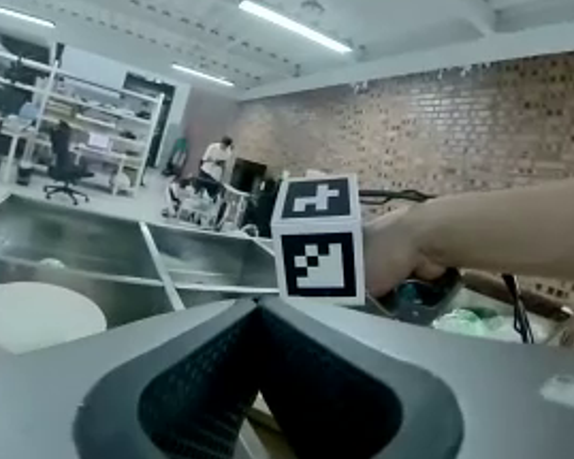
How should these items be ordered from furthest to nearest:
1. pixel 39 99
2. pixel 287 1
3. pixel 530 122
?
pixel 39 99, pixel 287 1, pixel 530 122

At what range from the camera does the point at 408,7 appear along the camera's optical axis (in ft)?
7.46

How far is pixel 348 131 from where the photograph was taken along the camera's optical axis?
3.36 metres

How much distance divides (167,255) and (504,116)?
2497mm

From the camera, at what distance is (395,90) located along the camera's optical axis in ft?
9.53

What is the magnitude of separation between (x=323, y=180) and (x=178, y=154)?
417.0 centimetres

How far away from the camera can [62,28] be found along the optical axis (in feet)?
10.04

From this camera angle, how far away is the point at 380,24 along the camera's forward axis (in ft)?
8.76

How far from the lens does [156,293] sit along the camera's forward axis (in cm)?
29.2

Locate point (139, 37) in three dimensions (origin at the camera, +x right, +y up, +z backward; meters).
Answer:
(-2.010, 2.543, -3.532)

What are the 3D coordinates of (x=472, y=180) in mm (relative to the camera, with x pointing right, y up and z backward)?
(1383, 295, -2281)

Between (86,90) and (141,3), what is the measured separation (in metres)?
1.48

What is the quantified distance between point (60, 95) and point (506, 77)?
5.00 m

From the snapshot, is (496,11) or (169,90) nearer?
(496,11)

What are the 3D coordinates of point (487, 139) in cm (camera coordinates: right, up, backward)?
(150.2, 57.2, -218.2)

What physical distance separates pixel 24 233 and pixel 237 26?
12.266 ft

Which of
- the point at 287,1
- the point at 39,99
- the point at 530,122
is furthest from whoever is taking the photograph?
the point at 39,99

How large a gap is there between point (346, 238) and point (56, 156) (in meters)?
4.25

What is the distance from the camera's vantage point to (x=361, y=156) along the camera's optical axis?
10.528ft

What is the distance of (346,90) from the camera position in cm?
343.2

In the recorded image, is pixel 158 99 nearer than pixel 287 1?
No

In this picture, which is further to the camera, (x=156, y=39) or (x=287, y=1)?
(x=156, y=39)

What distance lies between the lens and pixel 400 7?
7.571 feet
